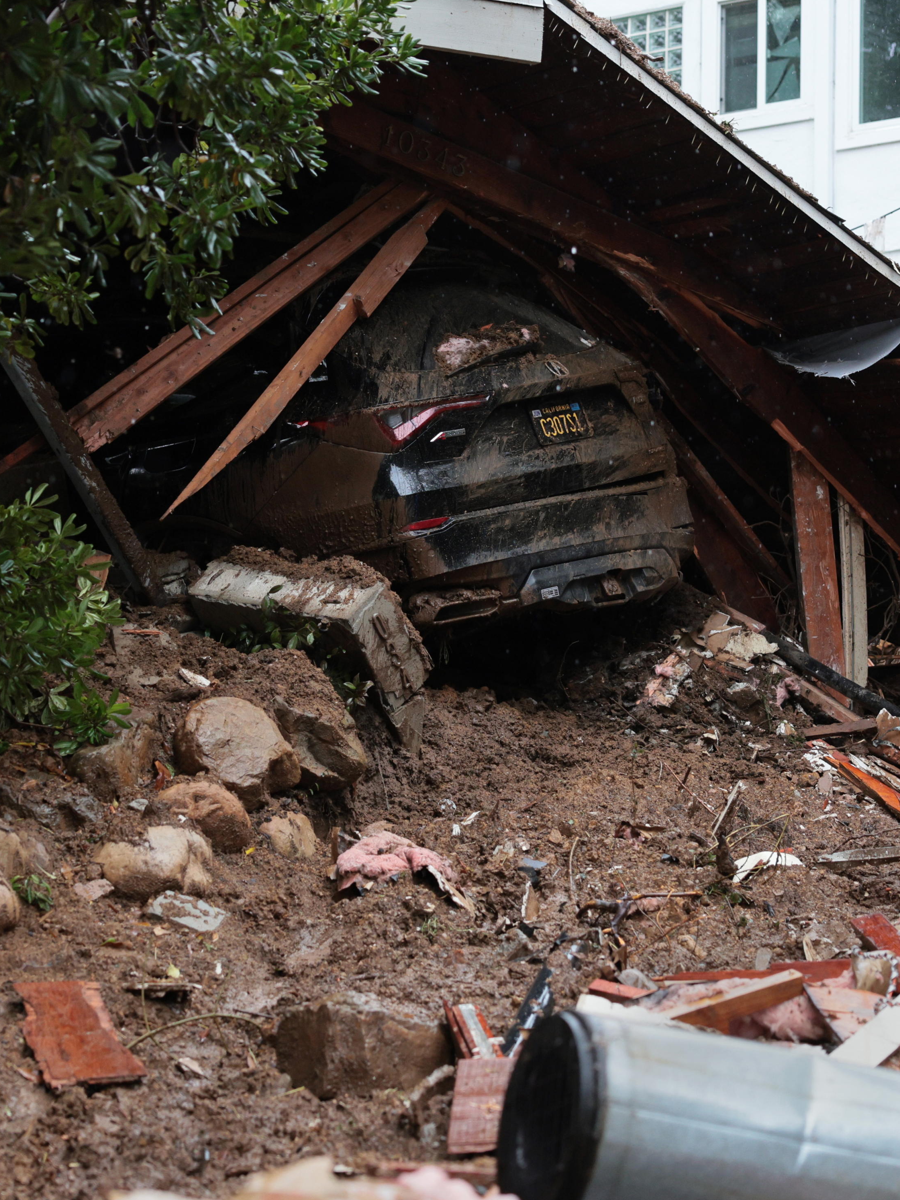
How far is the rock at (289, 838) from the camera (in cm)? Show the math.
Edges: (261, 833), (315, 833)
Physical span ≈ 22.7 cm
Span in the image = 315 − 261 = 54 px
Focal length ≈ 1370 px
Distance = focal length × physical span ÷ span in the image = 1370 × 22.7 ÷ 54 = 575.9 cm
